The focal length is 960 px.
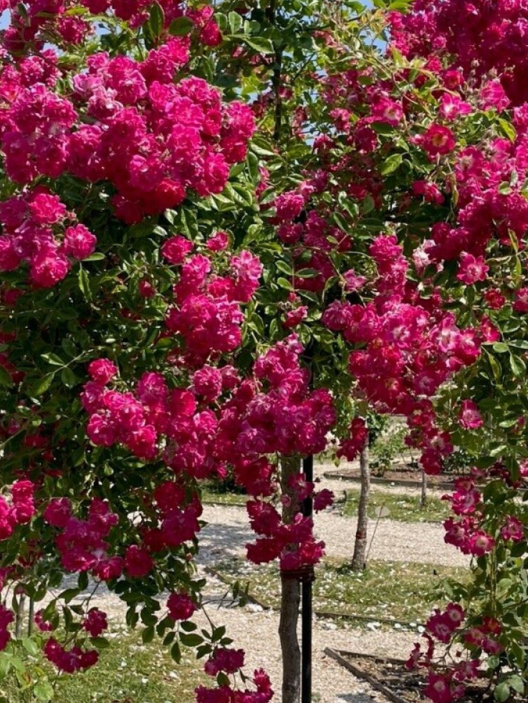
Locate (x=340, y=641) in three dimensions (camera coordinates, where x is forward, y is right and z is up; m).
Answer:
(6.98, 0.56, -2.13)

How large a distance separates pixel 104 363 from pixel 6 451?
1.50 ft

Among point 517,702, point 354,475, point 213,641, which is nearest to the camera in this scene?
point 213,641

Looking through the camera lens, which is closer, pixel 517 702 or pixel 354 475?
pixel 517 702

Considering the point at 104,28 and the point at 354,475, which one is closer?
the point at 104,28

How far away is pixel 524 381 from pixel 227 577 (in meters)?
6.61

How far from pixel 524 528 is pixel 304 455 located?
61 cm

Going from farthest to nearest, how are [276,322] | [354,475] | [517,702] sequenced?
[354,475] > [517,702] > [276,322]

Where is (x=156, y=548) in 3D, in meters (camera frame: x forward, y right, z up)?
(2.39, -0.27, -0.49)

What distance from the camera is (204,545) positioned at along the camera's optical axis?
33.7ft

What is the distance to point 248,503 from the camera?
2671 millimetres

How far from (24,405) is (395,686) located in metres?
4.49

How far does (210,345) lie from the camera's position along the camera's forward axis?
198cm

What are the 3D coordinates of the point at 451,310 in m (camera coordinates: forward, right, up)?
(2.62, 0.51, 0.11)

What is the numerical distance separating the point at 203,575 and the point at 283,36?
265 inches

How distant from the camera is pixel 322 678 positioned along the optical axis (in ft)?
20.2

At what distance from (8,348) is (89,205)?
0.40m

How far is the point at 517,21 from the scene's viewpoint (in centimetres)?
268

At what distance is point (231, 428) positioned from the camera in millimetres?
2221

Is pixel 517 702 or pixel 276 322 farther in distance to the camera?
pixel 517 702

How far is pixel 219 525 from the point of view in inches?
463

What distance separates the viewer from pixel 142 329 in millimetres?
2240

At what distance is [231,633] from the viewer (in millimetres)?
7002
